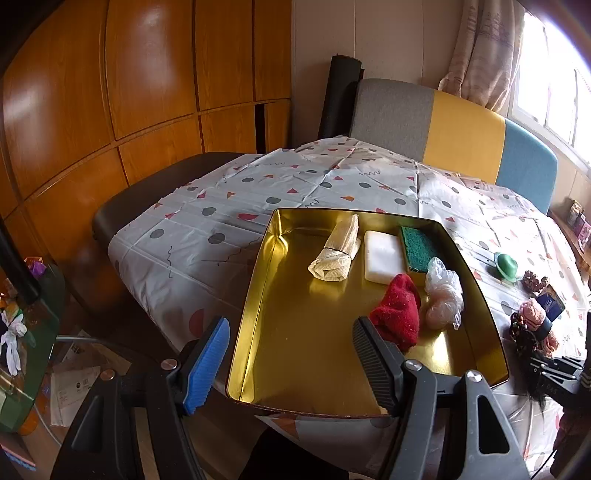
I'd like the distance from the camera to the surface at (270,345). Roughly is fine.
Around 0.23 metres.

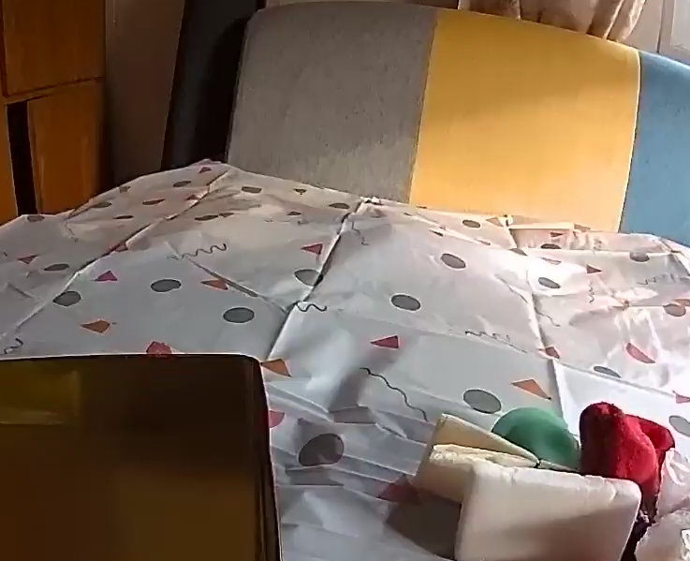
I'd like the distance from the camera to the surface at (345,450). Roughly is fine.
Around 0.35 metres.

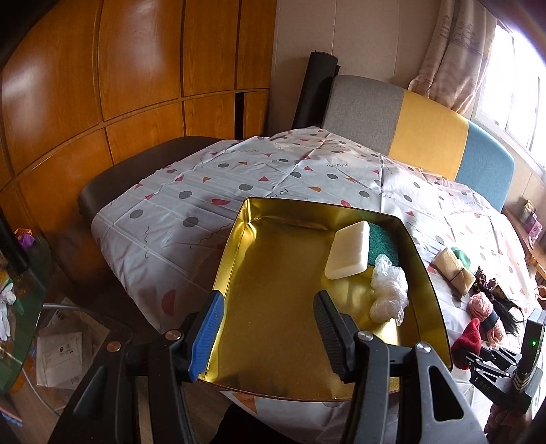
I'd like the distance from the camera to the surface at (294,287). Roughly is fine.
Around 0.27 metres.

